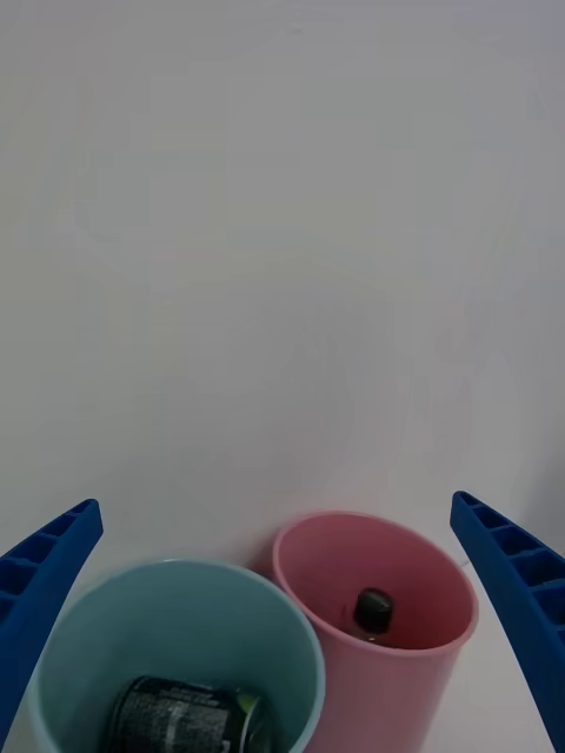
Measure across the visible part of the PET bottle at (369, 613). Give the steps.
True span ~ 3.5 cm
Opposite edges: (354, 610), (391, 619)
Span in the image = sqrt((391 - 354)**2 + (619 - 610)**2) = 38 px
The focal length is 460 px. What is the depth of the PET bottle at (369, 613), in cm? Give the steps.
Distance = focal length * true span / span in the image = 460 * 3.5 / 38 = 42.4 cm
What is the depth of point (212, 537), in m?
0.373
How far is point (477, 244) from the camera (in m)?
0.503
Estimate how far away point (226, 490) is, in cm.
36.9
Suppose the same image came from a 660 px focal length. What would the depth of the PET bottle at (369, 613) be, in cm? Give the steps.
Distance = focal length * true span / span in the image = 660 * 3.5 / 38 = 60.8 cm
